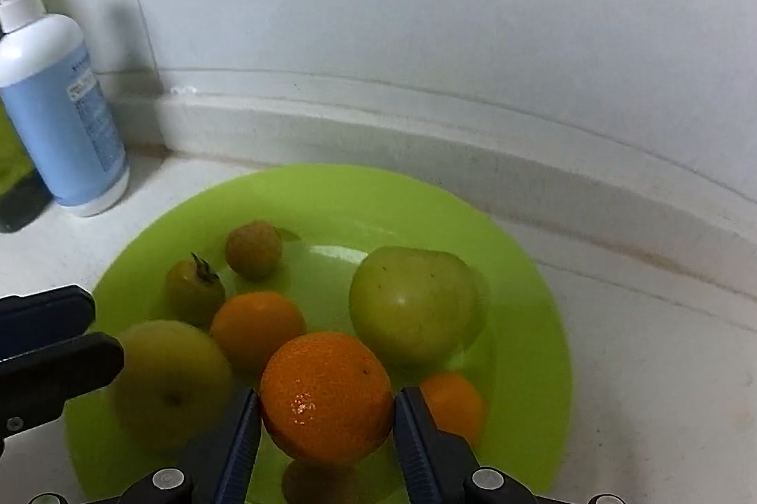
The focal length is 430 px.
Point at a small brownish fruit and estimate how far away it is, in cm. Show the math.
Position in the image: (252, 249)
Edge pixels: (227, 262), (281, 241)
Size in pixels = sqrt((281 - 227)^2 + (262 - 241)^2) = 58 px
Real size: about 2.7 cm
Depth = focal length * real size / size in pixels = 430 * 2.7 / 58 = 20.0 cm
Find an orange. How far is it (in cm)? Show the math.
Position in the image: (326, 395)
Edge pixels: (260, 398), (391, 398)
Size in pixels = 391 - 260 = 131 px
Real size: about 3.6 cm
Depth = focal length * real size / size in pixels = 430 * 3.6 / 131 = 11.8 cm
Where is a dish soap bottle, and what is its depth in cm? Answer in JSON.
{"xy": [45, 80], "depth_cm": 17.1}
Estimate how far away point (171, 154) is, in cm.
28.7
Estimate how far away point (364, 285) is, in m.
0.159
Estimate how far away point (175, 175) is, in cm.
27.2
